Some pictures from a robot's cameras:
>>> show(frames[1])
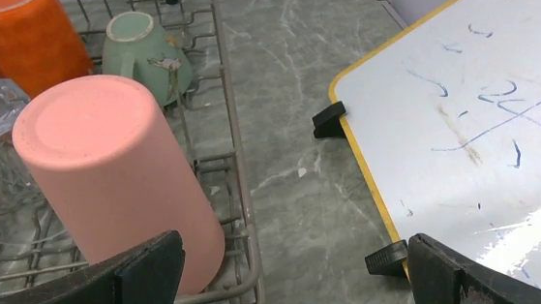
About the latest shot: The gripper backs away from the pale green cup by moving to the right.
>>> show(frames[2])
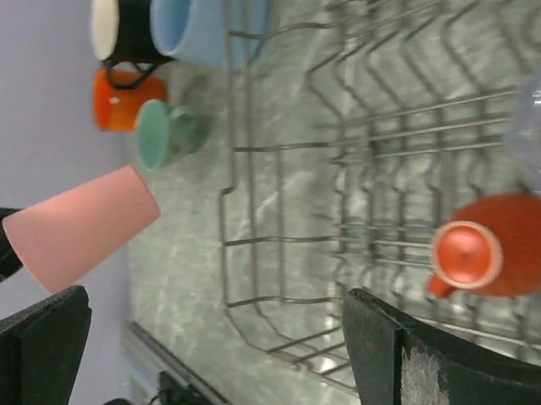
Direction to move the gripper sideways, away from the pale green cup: right.
